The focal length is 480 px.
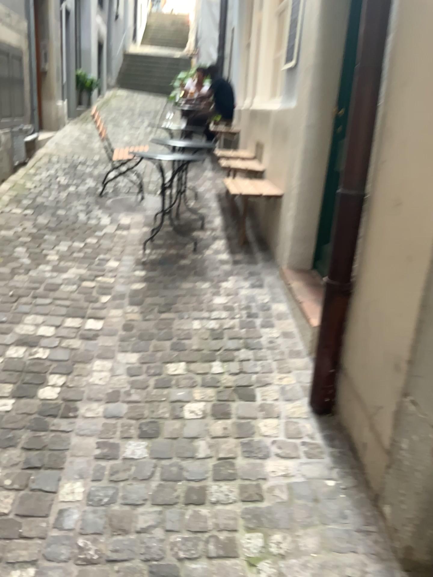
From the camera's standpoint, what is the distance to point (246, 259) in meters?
3.76

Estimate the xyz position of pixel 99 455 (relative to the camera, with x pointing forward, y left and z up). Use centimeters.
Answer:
(191, 46, -69)

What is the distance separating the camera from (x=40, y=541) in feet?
5.09

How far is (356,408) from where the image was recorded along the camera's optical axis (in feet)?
6.39

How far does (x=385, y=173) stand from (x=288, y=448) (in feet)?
3.77

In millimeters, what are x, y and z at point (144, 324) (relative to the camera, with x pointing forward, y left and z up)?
(2834, 418, -249)

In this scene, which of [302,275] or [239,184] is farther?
[239,184]

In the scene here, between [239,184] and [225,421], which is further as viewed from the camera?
[239,184]

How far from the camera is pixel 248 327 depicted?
282 cm

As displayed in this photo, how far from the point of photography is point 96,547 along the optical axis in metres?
1.55

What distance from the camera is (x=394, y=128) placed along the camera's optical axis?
1.65 metres

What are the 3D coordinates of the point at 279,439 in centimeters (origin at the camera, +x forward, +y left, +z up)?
(204, -27, -66)

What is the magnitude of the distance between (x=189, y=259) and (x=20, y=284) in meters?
1.24

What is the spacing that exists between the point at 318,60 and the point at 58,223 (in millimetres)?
2513

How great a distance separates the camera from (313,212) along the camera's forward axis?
131 inches

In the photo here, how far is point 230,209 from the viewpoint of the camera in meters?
4.76

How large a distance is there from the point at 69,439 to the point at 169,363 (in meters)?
0.67

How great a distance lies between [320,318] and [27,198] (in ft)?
12.0

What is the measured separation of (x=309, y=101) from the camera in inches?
124

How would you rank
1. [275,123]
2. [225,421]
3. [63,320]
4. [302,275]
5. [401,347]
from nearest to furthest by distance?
[401,347] → [225,421] → [63,320] → [302,275] → [275,123]

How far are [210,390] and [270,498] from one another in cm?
65

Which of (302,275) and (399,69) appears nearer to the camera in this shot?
(399,69)

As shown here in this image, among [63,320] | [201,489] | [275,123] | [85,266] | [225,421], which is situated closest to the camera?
[201,489]
